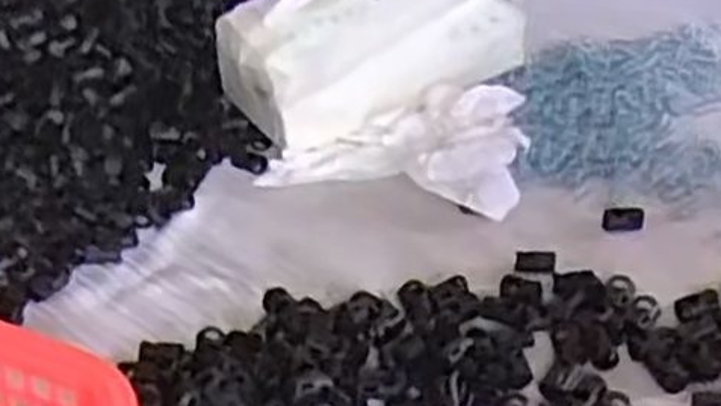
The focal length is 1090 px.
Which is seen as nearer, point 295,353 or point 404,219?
point 295,353

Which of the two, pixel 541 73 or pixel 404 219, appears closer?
pixel 404 219

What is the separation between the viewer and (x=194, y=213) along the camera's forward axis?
22.74 inches

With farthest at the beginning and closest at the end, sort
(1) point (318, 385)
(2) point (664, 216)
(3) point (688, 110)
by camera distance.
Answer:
(3) point (688, 110), (2) point (664, 216), (1) point (318, 385)

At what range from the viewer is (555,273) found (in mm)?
512

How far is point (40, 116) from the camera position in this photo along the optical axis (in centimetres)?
61.1

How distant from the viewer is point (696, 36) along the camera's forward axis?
67.5 cm

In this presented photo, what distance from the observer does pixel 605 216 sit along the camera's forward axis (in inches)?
21.40

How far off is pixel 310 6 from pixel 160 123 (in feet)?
0.359

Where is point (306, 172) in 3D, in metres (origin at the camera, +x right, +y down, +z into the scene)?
(-0.029, -0.016, 0.589)

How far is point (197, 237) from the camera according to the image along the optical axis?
564mm

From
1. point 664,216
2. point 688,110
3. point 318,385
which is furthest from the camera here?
point 688,110

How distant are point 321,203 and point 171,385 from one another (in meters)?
0.138

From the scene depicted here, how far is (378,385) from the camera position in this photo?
0.452 metres

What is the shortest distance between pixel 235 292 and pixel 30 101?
0.583 ft

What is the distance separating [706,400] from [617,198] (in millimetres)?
145

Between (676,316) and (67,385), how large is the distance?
0.265 meters

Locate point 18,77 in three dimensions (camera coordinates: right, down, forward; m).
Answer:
(-0.191, -0.070, 0.619)

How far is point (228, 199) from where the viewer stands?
58.6 centimetres

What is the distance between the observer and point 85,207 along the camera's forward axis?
22.58 inches

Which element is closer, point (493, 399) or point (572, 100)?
point (493, 399)

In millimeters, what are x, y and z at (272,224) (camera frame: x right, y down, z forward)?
(-45, 11, 561)

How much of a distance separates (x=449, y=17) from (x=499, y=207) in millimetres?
134
